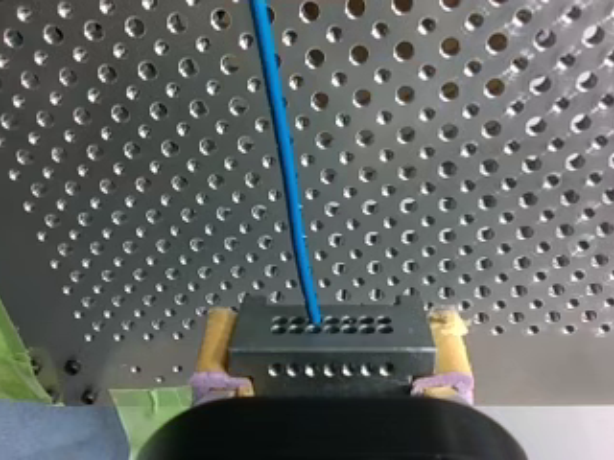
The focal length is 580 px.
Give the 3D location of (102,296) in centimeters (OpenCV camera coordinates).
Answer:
(-12.6, 4.1, 36.2)

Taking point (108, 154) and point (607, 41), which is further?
point (108, 154)

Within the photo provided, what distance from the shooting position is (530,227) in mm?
304

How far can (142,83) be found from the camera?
282mm

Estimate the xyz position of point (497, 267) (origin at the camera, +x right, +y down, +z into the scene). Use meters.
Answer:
(0.107, 0.021, 0.320)

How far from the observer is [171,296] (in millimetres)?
356

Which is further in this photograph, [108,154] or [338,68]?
[108,154]

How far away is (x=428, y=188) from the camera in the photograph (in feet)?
0.986

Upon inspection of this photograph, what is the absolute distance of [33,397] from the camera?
42.0cm

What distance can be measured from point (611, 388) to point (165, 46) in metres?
0.331

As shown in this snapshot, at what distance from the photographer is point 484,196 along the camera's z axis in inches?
11.85

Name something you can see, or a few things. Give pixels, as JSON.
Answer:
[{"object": "black rectangular connector", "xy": [330, 361]}]

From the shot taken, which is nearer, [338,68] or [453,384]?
[453,384]

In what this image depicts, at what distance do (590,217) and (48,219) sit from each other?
11.67 inches

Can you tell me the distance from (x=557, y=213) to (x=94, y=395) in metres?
0.326

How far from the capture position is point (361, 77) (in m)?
0.269

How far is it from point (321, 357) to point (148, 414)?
13.52 inches

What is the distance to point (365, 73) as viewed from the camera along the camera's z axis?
268mm
